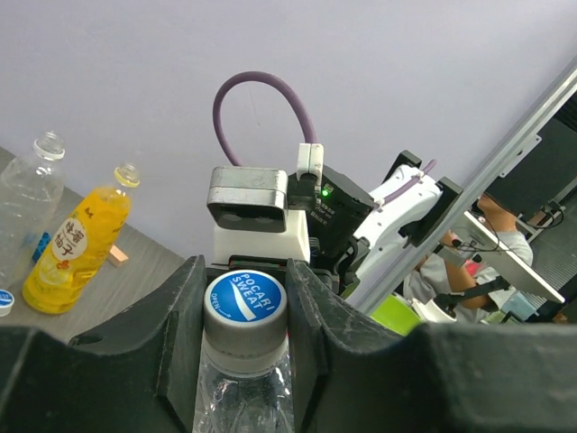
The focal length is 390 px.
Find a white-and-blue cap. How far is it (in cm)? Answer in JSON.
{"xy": [245, 295], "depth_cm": 13.4}
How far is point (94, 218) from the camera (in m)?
0.44
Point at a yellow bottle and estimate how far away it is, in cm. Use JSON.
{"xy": [73, 257], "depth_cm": 45.6}
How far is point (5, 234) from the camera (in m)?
0.43
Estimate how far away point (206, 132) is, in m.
0.75
